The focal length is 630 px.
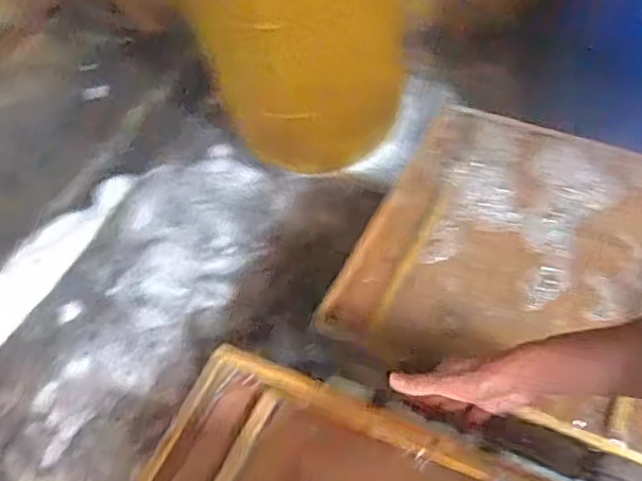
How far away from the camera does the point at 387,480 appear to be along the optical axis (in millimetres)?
686

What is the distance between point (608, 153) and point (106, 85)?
213.7 cm

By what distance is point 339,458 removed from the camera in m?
0.696

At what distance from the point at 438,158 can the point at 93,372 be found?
4.126 ft

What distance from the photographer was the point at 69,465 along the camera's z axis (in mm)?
1693

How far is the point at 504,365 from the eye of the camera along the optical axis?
0.624 meters

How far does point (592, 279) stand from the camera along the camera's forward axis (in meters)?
0.979

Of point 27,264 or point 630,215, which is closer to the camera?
point 630,215

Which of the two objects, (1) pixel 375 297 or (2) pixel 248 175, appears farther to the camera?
(2) pixel 248 175

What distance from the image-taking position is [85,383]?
1.874m

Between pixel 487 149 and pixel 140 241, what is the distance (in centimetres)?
129.0

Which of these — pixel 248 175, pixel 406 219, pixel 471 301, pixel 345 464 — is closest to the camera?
pixel 345 464

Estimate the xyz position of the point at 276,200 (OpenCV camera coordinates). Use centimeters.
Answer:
(-14.8, -13.7, 216.2)

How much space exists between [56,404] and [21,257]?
0.783m

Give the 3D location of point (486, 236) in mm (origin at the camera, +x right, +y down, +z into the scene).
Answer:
(283, -7, 1059)

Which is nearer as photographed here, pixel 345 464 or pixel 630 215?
pixel 345 464

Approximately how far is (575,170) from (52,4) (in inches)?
90.19

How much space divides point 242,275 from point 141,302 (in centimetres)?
38.8

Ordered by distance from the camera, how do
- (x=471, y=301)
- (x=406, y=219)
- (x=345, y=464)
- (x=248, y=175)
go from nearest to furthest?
(x=345, y=464), (x=471, y=301), (x=406, y=219), (x=248, y=175)

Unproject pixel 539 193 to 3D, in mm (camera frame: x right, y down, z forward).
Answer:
(389, -83, 1097)

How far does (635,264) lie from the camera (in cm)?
98.5

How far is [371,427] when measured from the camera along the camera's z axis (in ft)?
2.329

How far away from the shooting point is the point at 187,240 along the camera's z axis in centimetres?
207.7
